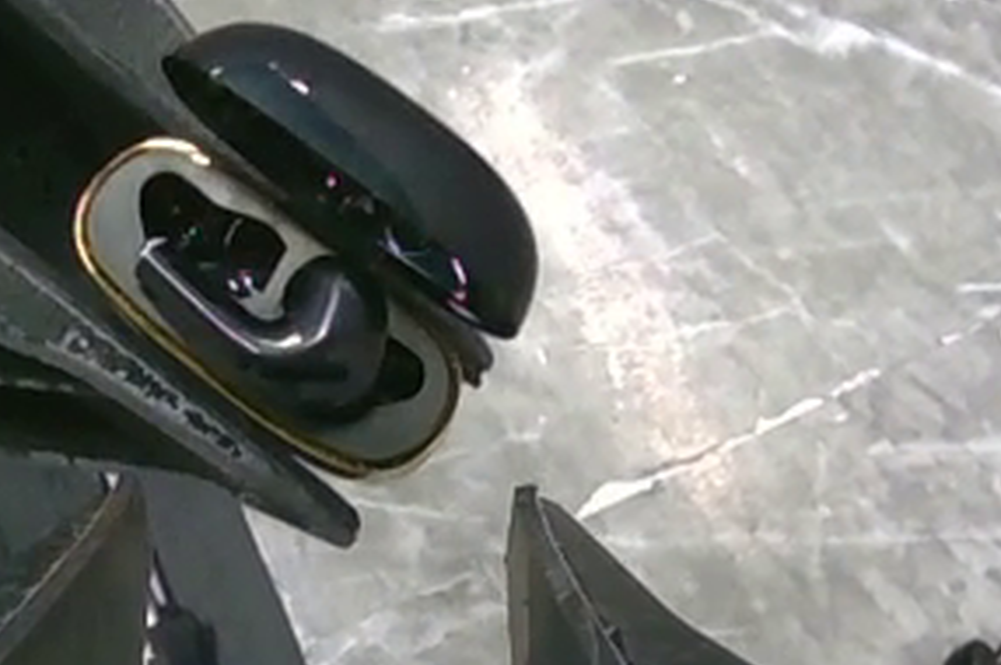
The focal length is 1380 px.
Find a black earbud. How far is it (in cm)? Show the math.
Pixel: (309, 358)
Opposite edges: (166, 321), (385, 345)
Size in the image = sqrt((385 - 166)**2 + (345 - 321)**2) = 220 px
True size ~ 2.8 cm
Depth = focal length * true size / size in the image = 1380 * 2.8 / 220 = 17.6 cm
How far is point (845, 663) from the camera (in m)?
0.429
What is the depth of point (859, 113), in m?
0.477
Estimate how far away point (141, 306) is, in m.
0.174
